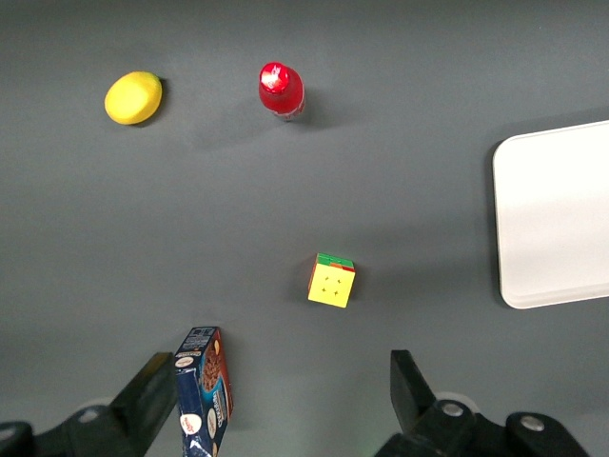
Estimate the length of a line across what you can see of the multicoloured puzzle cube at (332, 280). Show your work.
Real size ≈ 5.8 cm
Endpoints: (311, 275), (352, 286)
Size in the image = √((352 − 311)² + (286 − 275)²) = 42 px
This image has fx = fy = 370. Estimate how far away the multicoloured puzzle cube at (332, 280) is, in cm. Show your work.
Distance = focal length × real size / size in the image = 370 × 5.8 / 42 = 51.1 cm
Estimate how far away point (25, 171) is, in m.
0.534
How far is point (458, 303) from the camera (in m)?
0.587
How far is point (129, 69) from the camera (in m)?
0.506
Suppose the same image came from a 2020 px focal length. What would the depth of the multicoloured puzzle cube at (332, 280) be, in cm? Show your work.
Distance = focal length × real size / size in the image = 2020 × 5.8 / 42 = 279.0 cm
